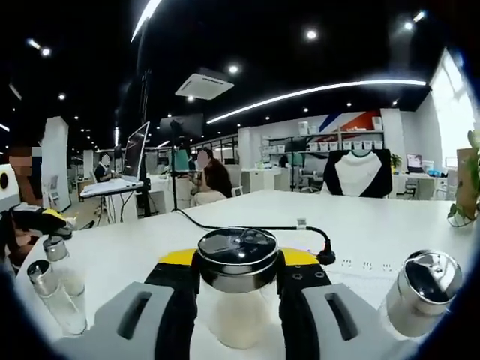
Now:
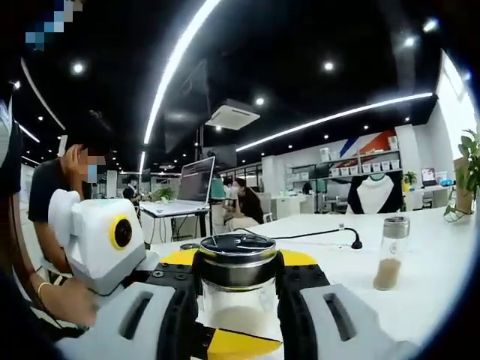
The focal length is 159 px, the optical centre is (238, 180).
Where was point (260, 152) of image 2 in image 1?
[236, 123]
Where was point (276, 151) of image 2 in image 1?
[252, 123]
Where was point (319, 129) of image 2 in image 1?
[298, 102]
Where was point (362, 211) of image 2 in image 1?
[341, 192]
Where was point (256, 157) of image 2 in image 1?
[231, 128]
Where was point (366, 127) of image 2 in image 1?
[349, 104]
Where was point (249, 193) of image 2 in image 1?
[216, 165]
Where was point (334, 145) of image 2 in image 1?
[314, 120]
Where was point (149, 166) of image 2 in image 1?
[120, 142]
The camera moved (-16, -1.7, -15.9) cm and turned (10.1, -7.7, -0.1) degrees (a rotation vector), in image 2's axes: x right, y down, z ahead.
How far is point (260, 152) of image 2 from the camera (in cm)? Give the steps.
Match in image 1: (236, 123)
Lens distortion: small
Corrected for the turn = (236, 123) rotated by (-10.1, 7.7, 0.1) degrees = (257, 153)
Parallax in x = 257 - 260 = -3 px, too small to triangulate
Estimated depth ≈ 580.9 cm
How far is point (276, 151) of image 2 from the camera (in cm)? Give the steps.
Match in image 1: (252, 123)
Lens distortion: small
Corrected for the turn = (252, 123) rotated by (-10.1, 7.7, 0.1) degrees = (273, 152)
Parallax in x = 273 - 276 = -3 px, too small to triangulate
Estimated depth ≈ 576.8 cm
